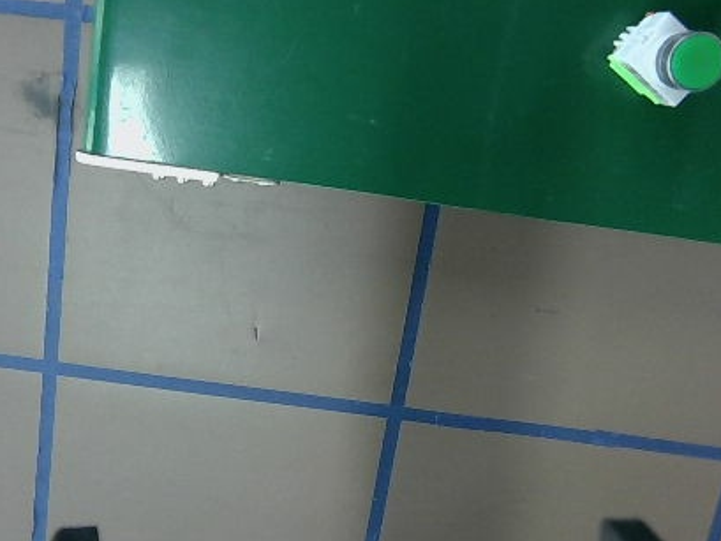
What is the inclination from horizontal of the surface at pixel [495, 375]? 0 degrees
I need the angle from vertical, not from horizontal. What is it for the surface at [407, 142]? 88 degrees
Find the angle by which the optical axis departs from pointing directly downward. 16 degrees
